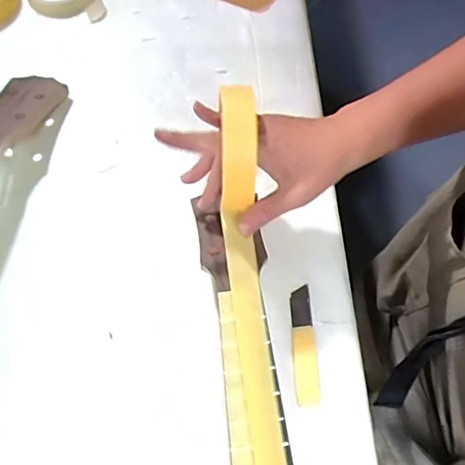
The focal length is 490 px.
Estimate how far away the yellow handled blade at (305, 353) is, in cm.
41.6
